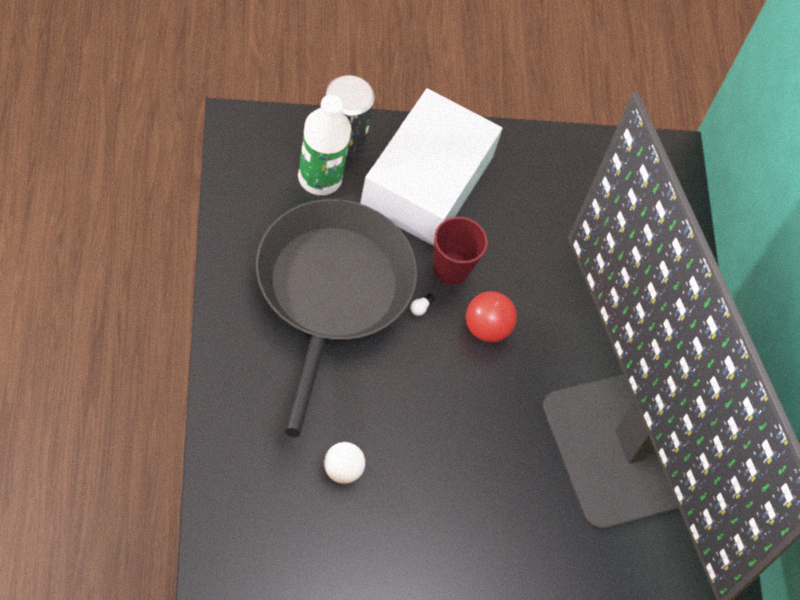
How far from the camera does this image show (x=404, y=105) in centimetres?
335.1

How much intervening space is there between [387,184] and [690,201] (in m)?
0.515

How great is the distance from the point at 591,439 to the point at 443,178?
0.453 m

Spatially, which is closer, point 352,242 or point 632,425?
point 632,425

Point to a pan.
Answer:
(333,278)

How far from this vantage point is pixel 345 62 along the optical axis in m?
3.386

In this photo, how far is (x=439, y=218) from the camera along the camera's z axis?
2262 mm

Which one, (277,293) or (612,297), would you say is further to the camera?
(277,293)

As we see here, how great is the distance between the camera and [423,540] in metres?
2.096

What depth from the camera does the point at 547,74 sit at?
344.6 cm

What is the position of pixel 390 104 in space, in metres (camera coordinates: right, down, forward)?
(-0.021, -0.434, 3.347)

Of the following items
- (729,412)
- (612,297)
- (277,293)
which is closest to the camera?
(729,412)

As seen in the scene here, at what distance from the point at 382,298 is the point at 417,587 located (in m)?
0.449

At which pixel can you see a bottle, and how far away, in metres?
[324, 148], 2.236 metres

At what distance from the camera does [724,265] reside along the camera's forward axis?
7.727 feet

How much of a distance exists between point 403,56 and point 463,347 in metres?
1.324

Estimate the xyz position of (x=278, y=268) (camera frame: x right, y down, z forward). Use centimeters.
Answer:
(-18.3, -4.7, 226.9)

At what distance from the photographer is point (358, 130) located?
92.20 inches

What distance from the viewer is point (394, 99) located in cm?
335.5
